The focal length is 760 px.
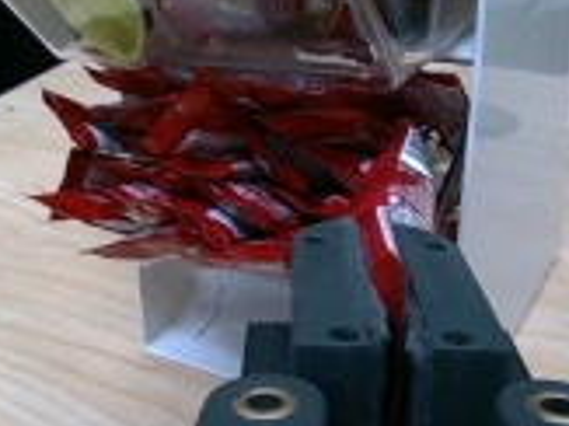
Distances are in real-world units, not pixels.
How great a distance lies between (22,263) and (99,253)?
0.206 meters

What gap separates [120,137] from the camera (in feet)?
0.799

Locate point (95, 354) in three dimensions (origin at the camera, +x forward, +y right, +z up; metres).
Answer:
(0.321, -0.080, -0.060)

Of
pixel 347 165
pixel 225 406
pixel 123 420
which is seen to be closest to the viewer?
pixel 225 406

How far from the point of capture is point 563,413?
0.071 metres

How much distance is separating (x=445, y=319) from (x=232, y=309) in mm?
248

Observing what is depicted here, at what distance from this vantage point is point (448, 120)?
0.732 ft

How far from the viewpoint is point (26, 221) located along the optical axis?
43.1cm

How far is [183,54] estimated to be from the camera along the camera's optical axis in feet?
0.698

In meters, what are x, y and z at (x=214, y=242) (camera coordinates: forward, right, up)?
(0.212, -0.019, -0.009)

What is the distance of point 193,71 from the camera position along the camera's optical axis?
0.714ft

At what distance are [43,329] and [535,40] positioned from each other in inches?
9.43

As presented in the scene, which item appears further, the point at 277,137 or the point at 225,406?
the point at 277,137

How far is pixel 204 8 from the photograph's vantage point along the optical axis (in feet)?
0.629

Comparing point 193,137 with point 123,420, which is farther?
point 123,420

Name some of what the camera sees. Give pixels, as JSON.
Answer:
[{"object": "thin red packet", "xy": [382, 218]}]

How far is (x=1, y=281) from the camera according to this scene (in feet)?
1.257

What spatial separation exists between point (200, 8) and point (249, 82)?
22 millimetres
